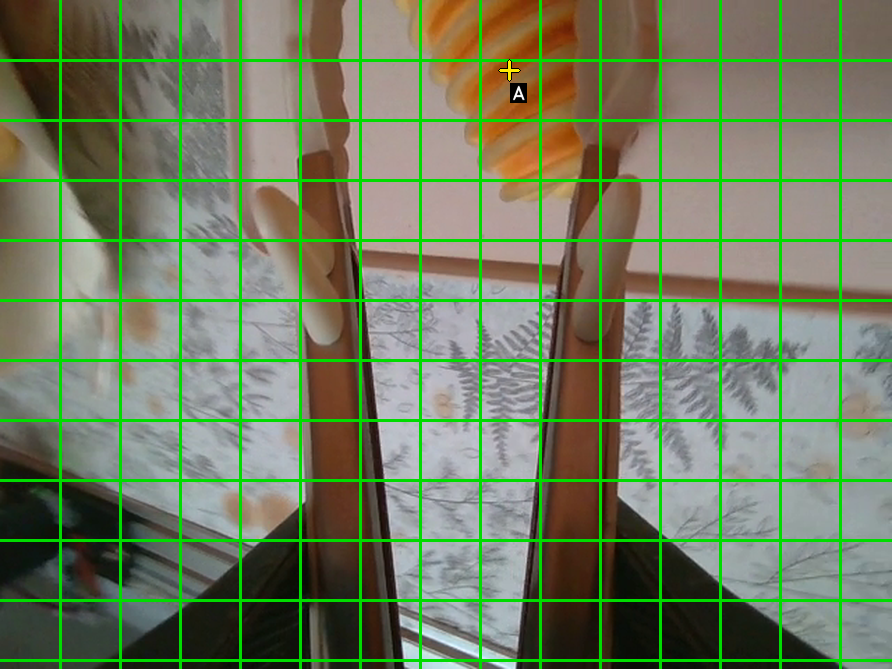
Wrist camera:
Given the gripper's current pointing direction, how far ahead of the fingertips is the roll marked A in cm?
Approximately 15 centimetres.
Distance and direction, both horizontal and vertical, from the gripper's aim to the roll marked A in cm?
Just 2 centimetres right and 7 centimetres up.
